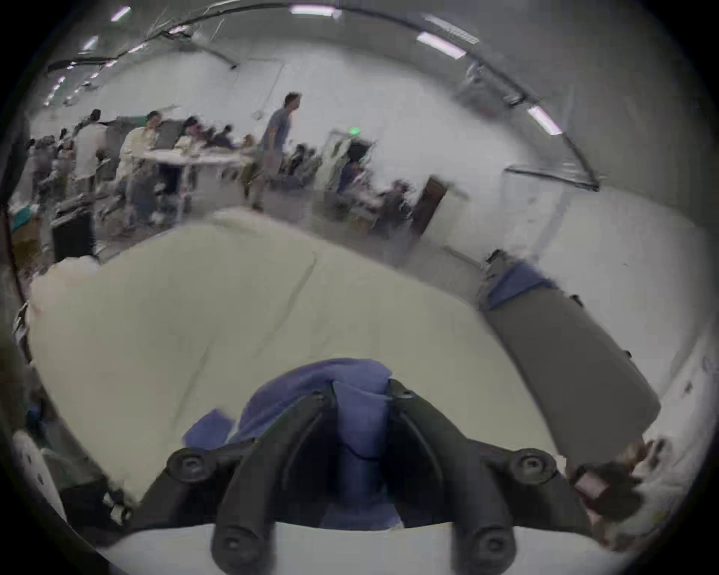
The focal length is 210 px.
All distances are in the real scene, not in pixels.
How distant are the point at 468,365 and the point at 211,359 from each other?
0.96 m

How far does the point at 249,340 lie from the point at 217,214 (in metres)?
0.96

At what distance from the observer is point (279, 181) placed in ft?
13.81

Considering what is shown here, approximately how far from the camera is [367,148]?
5.86 meters

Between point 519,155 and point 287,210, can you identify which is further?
point 519,155

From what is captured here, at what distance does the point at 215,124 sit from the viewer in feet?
16.69

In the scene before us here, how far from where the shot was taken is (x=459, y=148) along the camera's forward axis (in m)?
5.62

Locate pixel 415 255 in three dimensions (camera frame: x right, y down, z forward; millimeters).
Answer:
(1215, -732, 4570)

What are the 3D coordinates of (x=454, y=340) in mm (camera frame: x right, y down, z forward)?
(472, 260, 982)

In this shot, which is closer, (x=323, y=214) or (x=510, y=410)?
(x=510, y=410)

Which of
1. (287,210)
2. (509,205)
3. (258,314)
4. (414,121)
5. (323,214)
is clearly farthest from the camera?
(509,205)

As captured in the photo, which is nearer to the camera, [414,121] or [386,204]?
[386,204]

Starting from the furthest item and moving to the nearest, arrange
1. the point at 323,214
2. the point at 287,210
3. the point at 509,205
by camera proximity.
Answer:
1. the point at 509,205
2. the point at 323,214
3. the point at 287,210

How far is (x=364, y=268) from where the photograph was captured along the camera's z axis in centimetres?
126.2

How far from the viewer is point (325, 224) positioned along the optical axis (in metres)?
3.67

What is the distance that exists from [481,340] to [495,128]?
8108 millimetres

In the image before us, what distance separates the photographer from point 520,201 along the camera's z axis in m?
6.20

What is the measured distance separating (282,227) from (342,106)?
6615 millimetres

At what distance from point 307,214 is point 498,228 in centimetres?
705.3

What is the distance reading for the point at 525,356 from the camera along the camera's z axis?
92.8 cm

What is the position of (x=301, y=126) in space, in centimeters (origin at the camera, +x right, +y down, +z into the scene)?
(-190.5, -524.7, 546.9)

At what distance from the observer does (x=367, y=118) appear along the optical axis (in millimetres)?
5348

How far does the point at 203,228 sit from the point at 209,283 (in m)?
0.48
